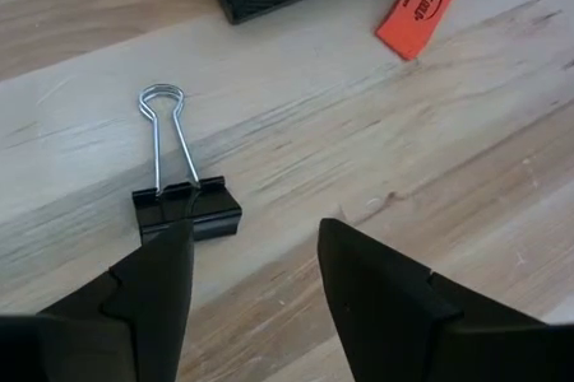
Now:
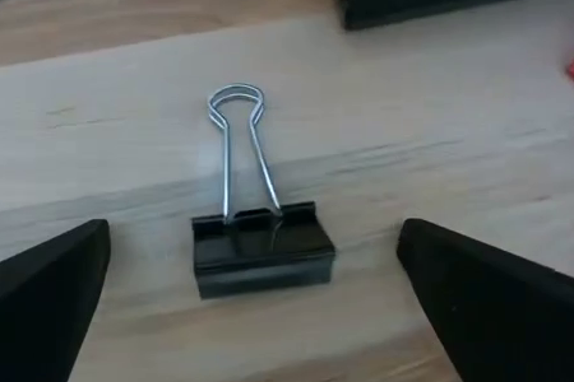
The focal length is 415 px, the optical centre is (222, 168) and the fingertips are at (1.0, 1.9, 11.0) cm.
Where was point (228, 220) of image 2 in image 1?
[159, 192]
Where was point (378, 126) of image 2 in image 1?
[268, 94]
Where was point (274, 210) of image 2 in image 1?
[194, 183]
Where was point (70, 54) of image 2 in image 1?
[10, 78]
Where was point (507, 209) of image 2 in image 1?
[355, 135]
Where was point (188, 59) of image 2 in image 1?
[114, 67]
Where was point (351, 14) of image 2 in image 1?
[236, 13]
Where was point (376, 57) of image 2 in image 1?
[258, 42]
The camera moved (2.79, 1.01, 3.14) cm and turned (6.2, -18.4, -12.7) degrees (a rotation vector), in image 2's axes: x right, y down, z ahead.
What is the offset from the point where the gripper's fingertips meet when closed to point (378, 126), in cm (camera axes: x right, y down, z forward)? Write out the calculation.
Same point in image 1: (268, 94)
Lens distortion: small
With the camera's turn undone = (268, 94) rotated by (-6.2, 18.4, 12.7) degrees = (423, 163)
Shift in x = 423 - 378 = 45 px
Pixels from centre = 423 - 222 = 201 px
Depth = (focal length * move right - pixels from centre * move ahead) / shift = (415 * 2.79 - 201 * 3.14) / 45 = (1157.85 - 631.14) / 45 = 526.71 / 45 = 11.7 cm
Right of the camera = (x - centre x) * depth / focal length = (378 - 222) * 11.7 / 415 = 4.4 cm
Down from the camera = (y - centre y) * depth / focal length = (126 - 168) * 11.7 / 415 = -1.2 cm
From the fingertips = (right, down, depth) - fingertips = (4.4, -1.2, 11.7) - (1.0, 1.9, 11.0) = (3.4, -3.1, 0.7) cm
Between the fingers? no
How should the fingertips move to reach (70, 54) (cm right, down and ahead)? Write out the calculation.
Same point in image 1: (10, 78)
Lens distortion: small
With the camera's turn undone = (10, 78) rotated by (-6.2, 18.4, 12.7) degrees = (177, 105)
Shift in x = 177 - 70 = 107 px
Pixels from centre = 177 - 222 = -45 px
Depth = (focal length * move right - pixels from centre * move ahead) / shift = (415 * 2.79 - (-45) * 3.14) / 107 = (1157.85 - (-141.3)) / 107 = 1299.15 / 107 = 12.1 cm
Right of the camera = (x - centre x) * depth / focal length = (70 - 222) * 12.1 / 415 = -4.4 cm
Down from the camera = (y - centre y) * depth / focal length = (54 - 168) * 12.1 / 415 = -3.3 cm
From the fingertips = (right, down, depth) - fingertips = (-4.4, -3.3, 12.1) - (1.0, 1.9, 11.0) = (-5.4, -5.2, 1.1) cm
Between the fingers? no
